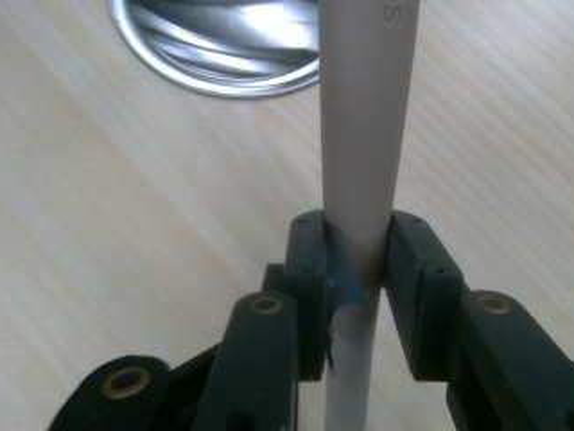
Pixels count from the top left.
The vector from the point at column 467, row 379 to the spatula handle @ column 361, row 135 has a length of five centimetres.
Seen from the camera, the spatula handle @ column 361, row 135 lies at a depth of seven centimetres.
From the viewpoint of this photo, the point at column 128, row 60 is twenty-one centimetres away.
